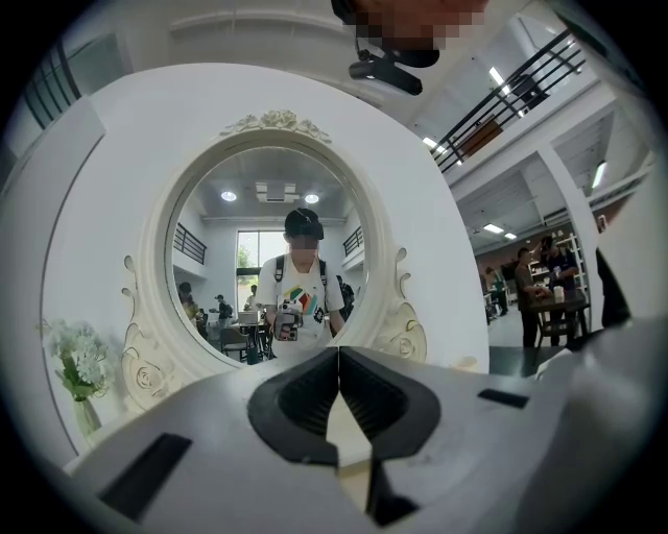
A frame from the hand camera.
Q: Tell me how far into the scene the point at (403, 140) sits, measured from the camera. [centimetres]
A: 65.3 cm or so.
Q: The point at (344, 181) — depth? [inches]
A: That's 16.0 in.
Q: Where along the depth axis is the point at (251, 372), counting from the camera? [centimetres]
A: It's about 6.0 cm away.
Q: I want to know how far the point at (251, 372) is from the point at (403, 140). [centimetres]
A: Estimated: 100.4 cm.
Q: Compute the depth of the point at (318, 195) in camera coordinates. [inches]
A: I'd say 15.1 in.
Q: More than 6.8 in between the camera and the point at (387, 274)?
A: Yes.
